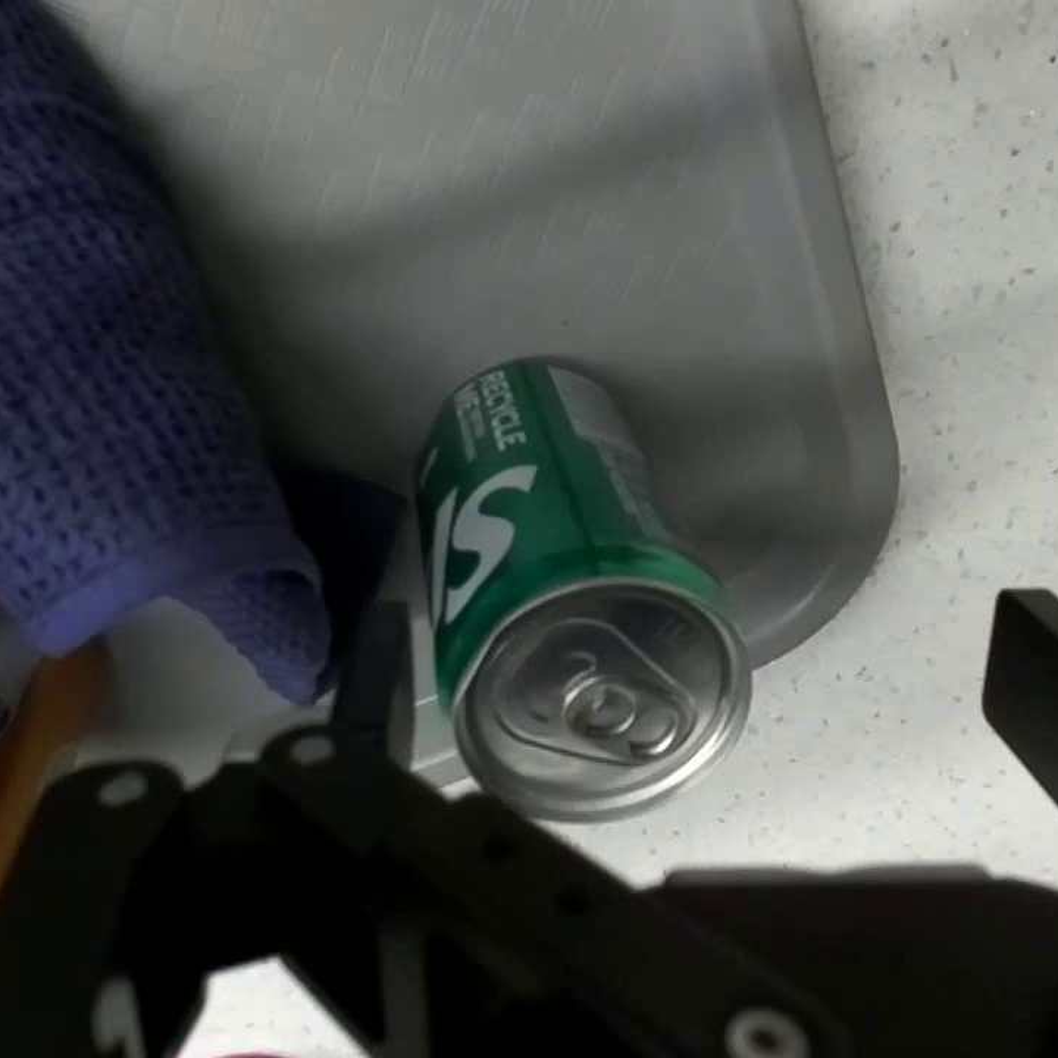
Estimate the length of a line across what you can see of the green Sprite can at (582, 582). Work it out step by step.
Physical size ≈ 4.8 cm
Edges: (434, 640), (682, 544)
Size in the image = √((682 − 434)² + (640 − 544)²) = 266 px
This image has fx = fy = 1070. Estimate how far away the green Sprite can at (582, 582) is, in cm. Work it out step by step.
Depth = focal length × physical size / size in the image = 1070 × 4.8 / 266 = 19.3 cm
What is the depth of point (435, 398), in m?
0.272
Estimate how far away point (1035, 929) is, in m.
0.087
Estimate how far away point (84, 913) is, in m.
0.088
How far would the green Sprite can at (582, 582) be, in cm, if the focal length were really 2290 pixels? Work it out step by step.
Depth = focal length × physical size / size in the image = 2290 × 4.8 / 266 = 41.3 cm
